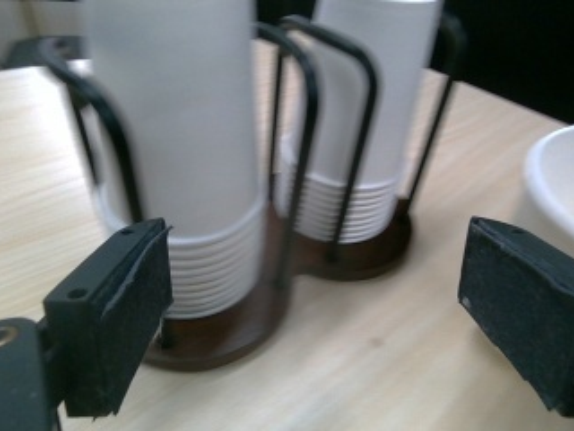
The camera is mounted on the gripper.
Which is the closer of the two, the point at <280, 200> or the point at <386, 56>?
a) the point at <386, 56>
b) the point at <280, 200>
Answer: a
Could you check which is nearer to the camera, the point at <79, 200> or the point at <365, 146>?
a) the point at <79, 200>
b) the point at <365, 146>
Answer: b
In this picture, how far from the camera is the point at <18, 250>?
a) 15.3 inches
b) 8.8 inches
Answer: b
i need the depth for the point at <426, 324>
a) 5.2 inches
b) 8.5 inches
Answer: b
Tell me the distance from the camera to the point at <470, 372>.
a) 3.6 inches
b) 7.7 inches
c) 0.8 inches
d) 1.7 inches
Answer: b
